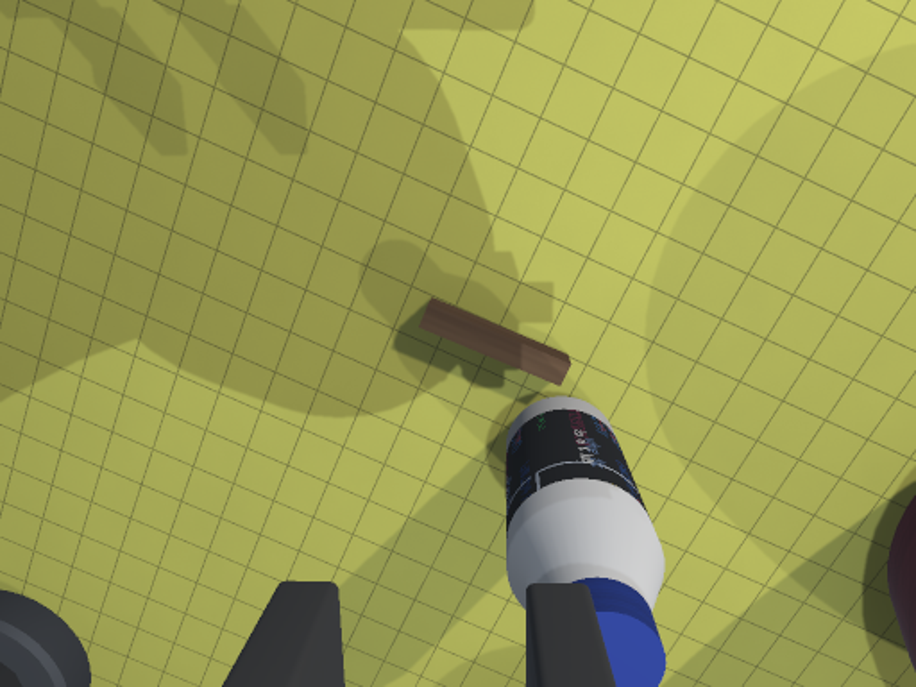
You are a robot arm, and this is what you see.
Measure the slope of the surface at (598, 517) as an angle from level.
66°
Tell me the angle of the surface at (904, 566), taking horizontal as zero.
72°
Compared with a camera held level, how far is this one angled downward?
74°
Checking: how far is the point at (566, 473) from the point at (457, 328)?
7.6 cm
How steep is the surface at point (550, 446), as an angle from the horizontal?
90°
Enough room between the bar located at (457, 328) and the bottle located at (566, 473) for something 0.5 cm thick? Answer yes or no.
yes
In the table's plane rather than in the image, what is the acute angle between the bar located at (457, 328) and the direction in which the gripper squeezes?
24°
